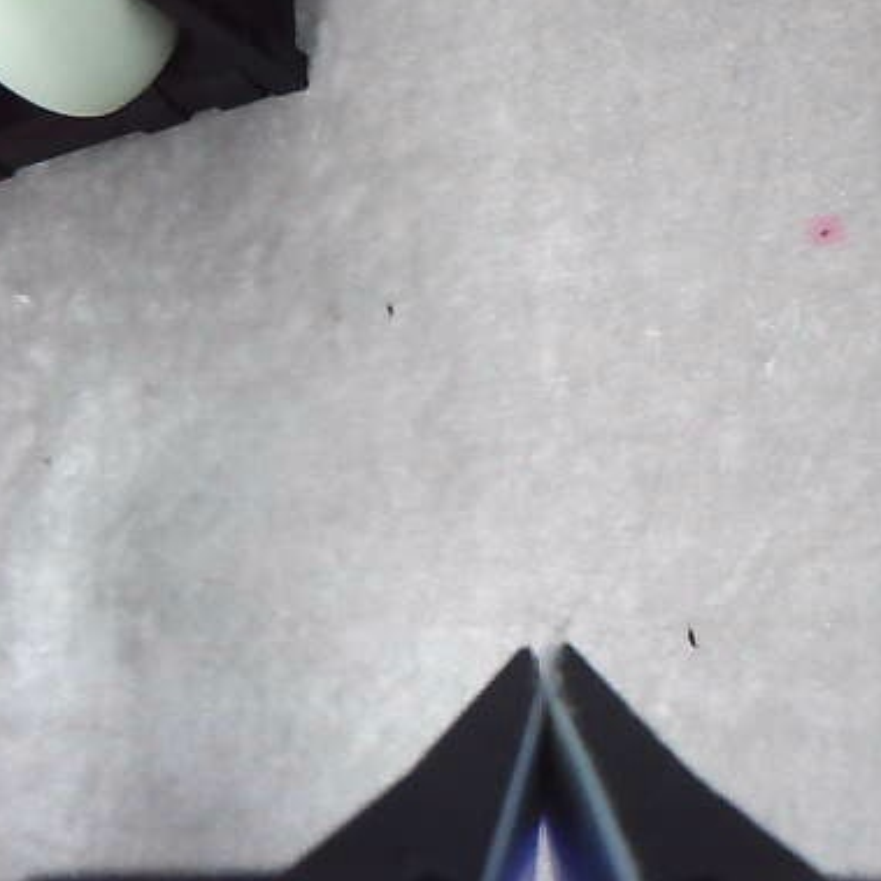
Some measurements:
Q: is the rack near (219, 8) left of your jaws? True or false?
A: True.
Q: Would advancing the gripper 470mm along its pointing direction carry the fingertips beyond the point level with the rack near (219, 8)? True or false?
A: True.
